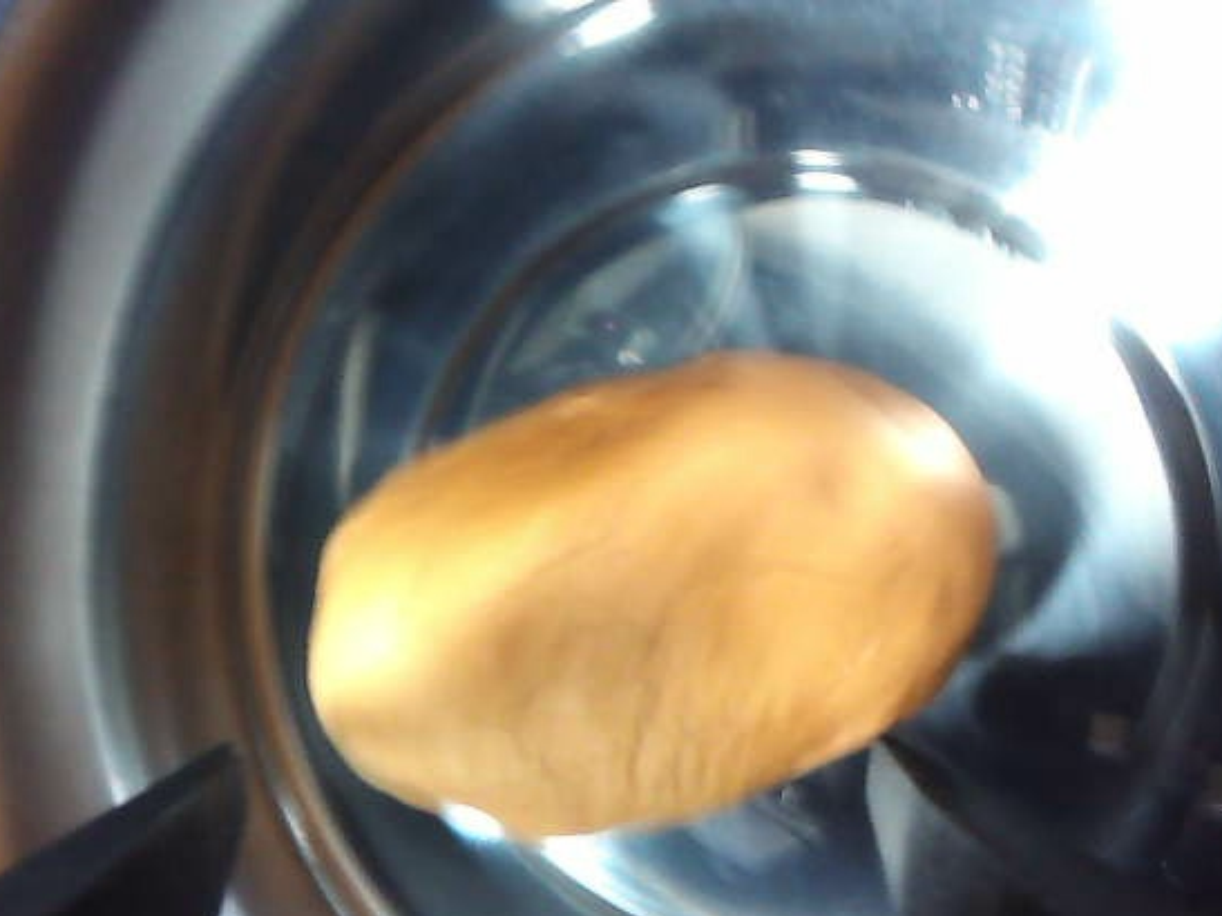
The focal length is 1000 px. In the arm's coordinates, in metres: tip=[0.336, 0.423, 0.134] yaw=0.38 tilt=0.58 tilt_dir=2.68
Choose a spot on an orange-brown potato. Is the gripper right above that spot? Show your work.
Orange-brown potato: pixel (664, 593)
Spot straight below the gripper: (566, 775)
Gap right in the picture ~ 0.015 m
Gap up in the picture ~ 0.023 m
Picture right, in the arm's axes = (cos(yaw), sin(yaw)) = (cos(0.38), sin(0.38)) = (0.929, 0.371)
Picture up, in the arm's axes = (-sin(yaw), cos(yaw)) = (-0.371, 0.929)
Move = gap right * picture right + gap up * picture up = 0.015 * (0.929, 0.371) + 0.023 * (-0.371, 0.929) = (0.005, 0.027) m
Target = tip + move = (0.336, 0.423) + (0.005, 0.027) = (0.341, 0.450) m
Distance to move = sqrt(0.005**2 + 0.027**2) = 0.027 m
Lined up (within 0.02 m)? 0.027 >= 0.02, so no
